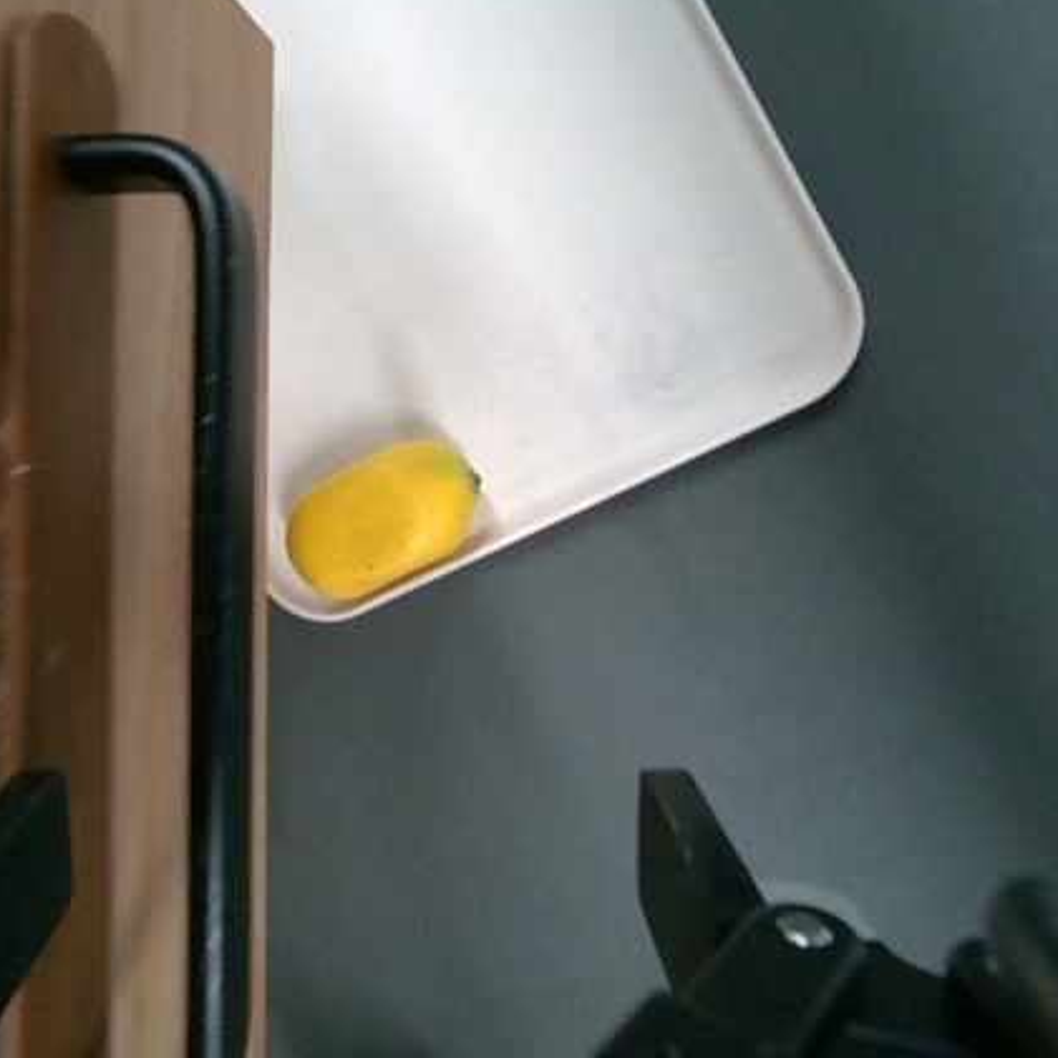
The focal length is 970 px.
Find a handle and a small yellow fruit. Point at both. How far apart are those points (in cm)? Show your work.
Handle: pixel (220, 608), depth ≈ 14.4 cm
Small yellow fruit: pixel (381, 520), depth ≈ 37.4 cm
Difference in the image plane ≈ 1.8 cm
Depth difference = 37.4 − 14.4 = 23.0 cm
Straight-line distance = √(difference in the image plane² + depth difference²) = √(1.8² + 23.0²) = 23.1 cm
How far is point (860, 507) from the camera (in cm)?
37.5
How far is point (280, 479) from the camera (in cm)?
43.1
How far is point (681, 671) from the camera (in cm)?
39.3
